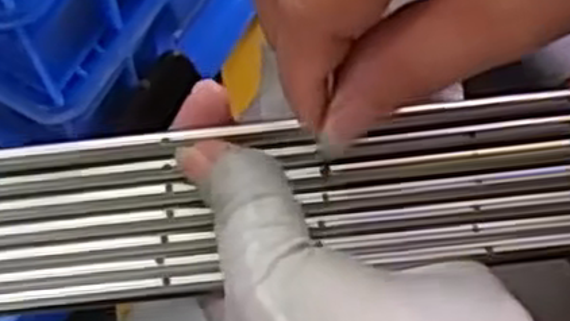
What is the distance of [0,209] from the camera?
301mm

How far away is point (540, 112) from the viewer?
31.9 centimetres

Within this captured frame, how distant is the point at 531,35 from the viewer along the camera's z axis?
247 mm

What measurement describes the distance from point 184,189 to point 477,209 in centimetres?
9.1

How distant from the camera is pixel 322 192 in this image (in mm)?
308

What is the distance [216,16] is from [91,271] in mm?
362

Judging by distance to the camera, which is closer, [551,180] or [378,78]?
[378,78]

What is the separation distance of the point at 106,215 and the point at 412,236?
9.4 cm

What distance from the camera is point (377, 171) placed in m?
0.31

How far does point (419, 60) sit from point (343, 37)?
22mm

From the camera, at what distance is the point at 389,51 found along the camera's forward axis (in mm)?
260

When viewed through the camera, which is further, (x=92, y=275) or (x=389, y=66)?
(x=92, y=275)

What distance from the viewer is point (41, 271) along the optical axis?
0.959ft

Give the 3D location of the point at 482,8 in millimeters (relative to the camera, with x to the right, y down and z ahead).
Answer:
(48, -37, 244)

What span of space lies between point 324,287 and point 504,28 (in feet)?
0.26

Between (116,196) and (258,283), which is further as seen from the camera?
(116,196)

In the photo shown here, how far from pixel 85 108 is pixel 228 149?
0.769 ft

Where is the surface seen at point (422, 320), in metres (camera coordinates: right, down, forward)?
(0.035, 0.041, 0.254)

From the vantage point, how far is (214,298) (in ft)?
0.96

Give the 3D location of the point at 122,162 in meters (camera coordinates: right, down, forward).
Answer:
(-0.051, 0.001, 0.305)

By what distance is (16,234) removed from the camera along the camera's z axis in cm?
29.9
